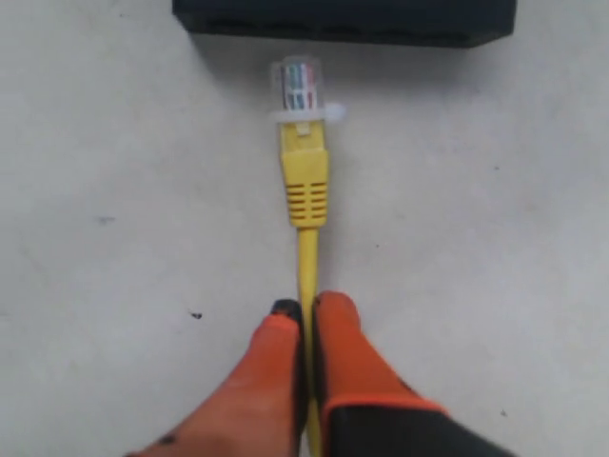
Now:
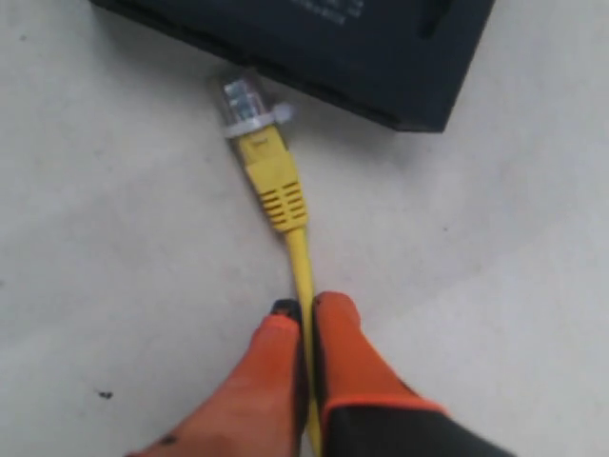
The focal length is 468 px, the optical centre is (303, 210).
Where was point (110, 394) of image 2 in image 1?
[200, 315]
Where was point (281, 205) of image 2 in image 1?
moved
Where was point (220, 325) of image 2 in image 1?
[287, 258]
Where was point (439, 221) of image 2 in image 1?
[488, 161]
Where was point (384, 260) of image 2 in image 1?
[435, 199]
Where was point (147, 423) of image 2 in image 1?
[230, 341]
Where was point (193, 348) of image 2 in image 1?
[266, 278]
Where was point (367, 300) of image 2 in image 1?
[420, 237]
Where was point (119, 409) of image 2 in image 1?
[208, 329]
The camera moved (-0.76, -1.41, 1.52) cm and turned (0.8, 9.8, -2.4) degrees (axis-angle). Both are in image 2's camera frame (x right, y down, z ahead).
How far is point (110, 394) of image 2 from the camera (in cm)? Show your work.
In image 1: (200, 315)
Lens distortion: small
Corrected for the turn = (200, 315) rotated by (-0.8, -9.8, 2.4) degrees = (107, 322)
Shift in y = 322 − 394 = -72 px
Pixels from centre = 322 − 210 = 112 px
Depth = (focal length × move down − pixels from centre × move ahead) ÷ shift = (468 × (-1.41) − 112 × 1.52) ÷ (-72) = (-659.88 − 170.24) ÷ (-72) = -830.12 ÷ (-72) = 11.5 cm
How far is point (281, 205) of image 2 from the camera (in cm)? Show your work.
In image 1: it moved, so can't triangulate
Depth by eye ≈ 11.4 cm
